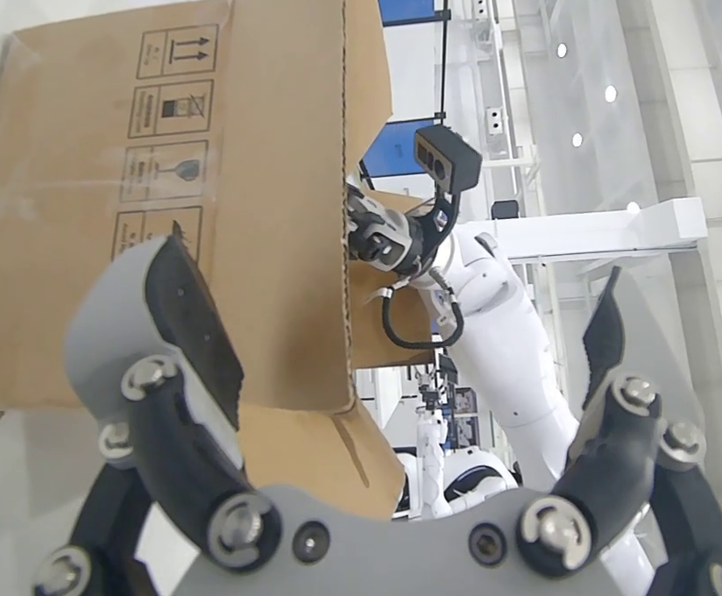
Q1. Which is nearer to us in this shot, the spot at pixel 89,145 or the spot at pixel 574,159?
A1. spot at pixel 89,145

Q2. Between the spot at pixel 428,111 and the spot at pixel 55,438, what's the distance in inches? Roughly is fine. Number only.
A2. 170

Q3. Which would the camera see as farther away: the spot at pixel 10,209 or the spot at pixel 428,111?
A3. spot at pixel 428,111

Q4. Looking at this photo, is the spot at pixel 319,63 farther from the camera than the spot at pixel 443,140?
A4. No

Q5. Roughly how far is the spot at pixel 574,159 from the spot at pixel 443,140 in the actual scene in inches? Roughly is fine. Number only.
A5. 247

